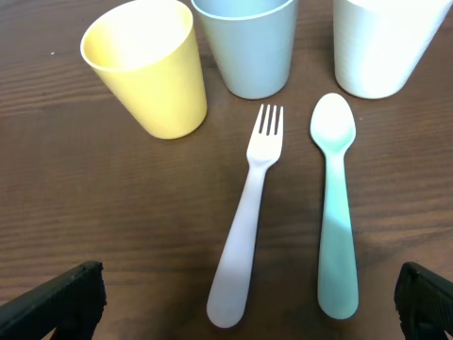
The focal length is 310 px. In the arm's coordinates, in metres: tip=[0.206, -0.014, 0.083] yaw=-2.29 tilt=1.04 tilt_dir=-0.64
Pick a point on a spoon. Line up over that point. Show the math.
Spoon: pixel (332, 122)
Where the gripper would land: (263, 321)
Error right in the image ≈ 0.058 m
Error up in the image ≈ 0.139 m
Image right, in the arm's axes = (cos(yaw), sin(yaw)) = (cos(-2.29), sin(-2.29)) = (-0.659, -0.752)
Image up, in the arm's axes = (-sin(yaw), cos(yaw)) = (0.752, -0.659)
Move = error right · image right + error up · image up = 0.058 · (-0.659, -0.752) + 0.139 · (0.752, -0.659) = (0.066, -0.135) m
Goal = tip + move = (0.206, -0.014) + (0.066, -0.135) = (0.272, -0.149) m
Length of the move = √(0.066² + (-0.135)²) = 0.150 m
Lined up before the move (within 0.02 m)? 0.150 ≥ 0.02, so no
